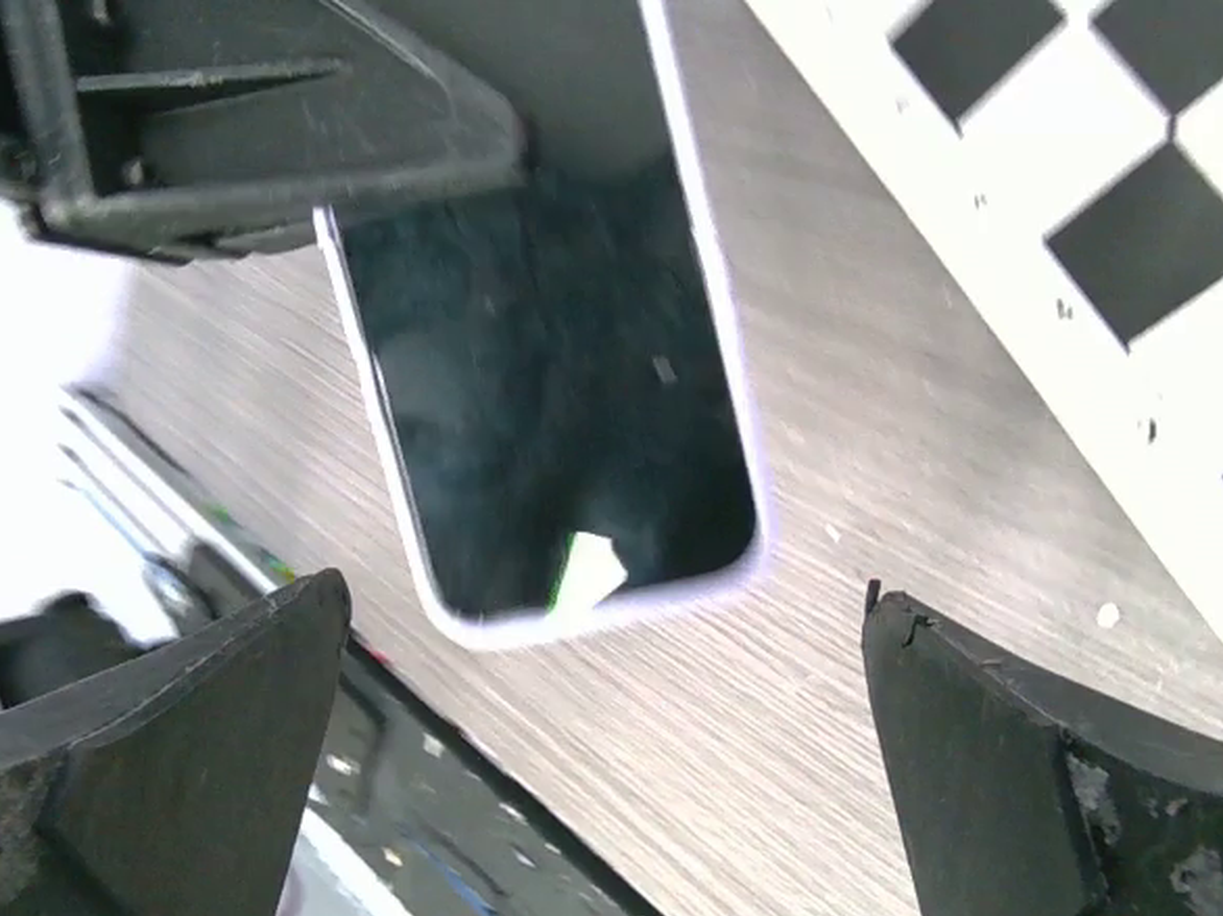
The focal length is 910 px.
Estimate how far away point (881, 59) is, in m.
0.256
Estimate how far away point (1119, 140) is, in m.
0.221
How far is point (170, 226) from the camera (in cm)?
17.5
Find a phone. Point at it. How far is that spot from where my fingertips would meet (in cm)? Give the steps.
Where the fingertips would meet: at (598, 606), depth ≈ 14.9 cm
Phone: at (535, 297), depth ≈ 18.4 cm
Ahead = object depth - fingertip depth = 18.4 - 14.9 = 3.5 cm
Right of the fingertips ≈ -1.4 cm
Down from the fingertips ≈ -5.9 cm
Total distance = sqrt(ahead^2 + right^2 + down^2) = sqrt(3.5^2 + (-1.4)^2 + (-5.9)^2) = 7.0 cm
